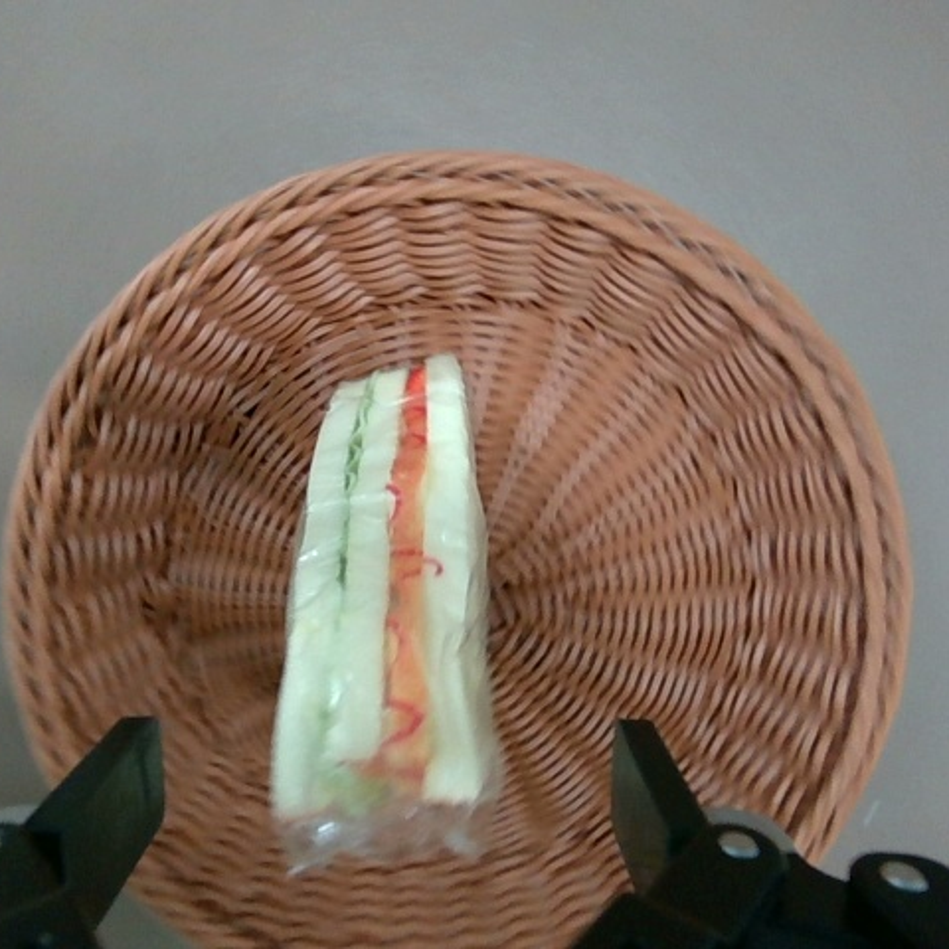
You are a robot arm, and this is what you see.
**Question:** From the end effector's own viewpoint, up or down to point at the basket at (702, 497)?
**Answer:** Up

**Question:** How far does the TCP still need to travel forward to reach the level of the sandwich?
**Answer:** About 3.9 cm

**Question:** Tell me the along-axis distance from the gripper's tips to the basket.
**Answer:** About 12.4 cm

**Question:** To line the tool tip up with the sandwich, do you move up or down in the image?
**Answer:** Up

